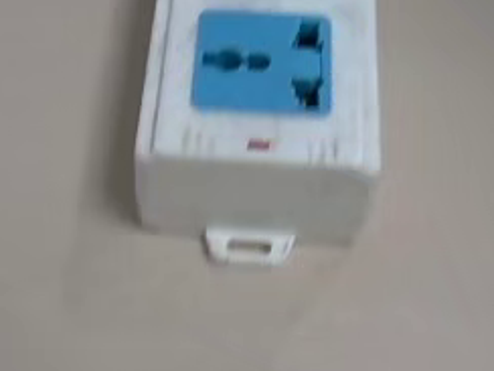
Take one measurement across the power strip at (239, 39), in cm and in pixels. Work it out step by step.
True span ~ 5.4 cm
Edge pixels: (152, 39), (375, 39)
Apparent span = 375 - 152 = 223 px
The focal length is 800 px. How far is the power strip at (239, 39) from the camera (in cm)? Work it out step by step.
Depth = focal length * true span / apparent span = 800 * 5.4 / 223 = 19.4 cm
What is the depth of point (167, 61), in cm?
19.3
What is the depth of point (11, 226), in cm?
21.4
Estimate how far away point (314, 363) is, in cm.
19.3
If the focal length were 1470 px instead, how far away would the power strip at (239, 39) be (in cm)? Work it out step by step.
Depth = focal length * true span / apparent span = 1470 * 5.4 / 223 = 35.6 cm
